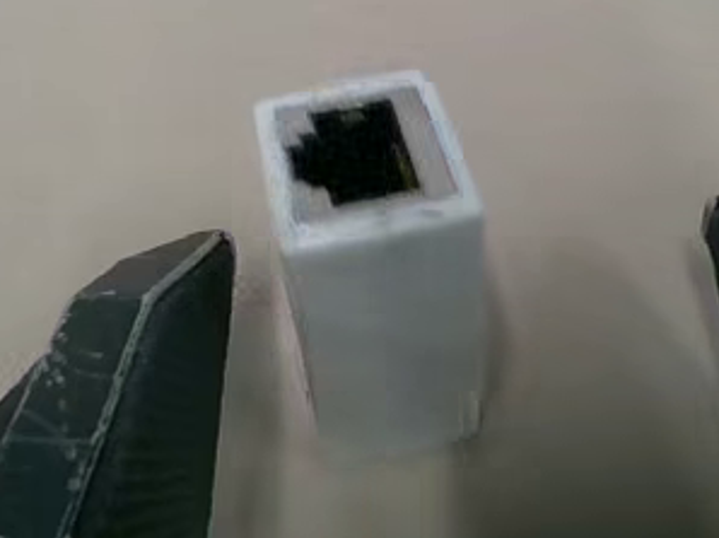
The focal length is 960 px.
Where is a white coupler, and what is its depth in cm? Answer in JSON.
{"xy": [380, 252], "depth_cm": 8.4}
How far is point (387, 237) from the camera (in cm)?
8.3
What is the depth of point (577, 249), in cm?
11.7
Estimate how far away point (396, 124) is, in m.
0.095
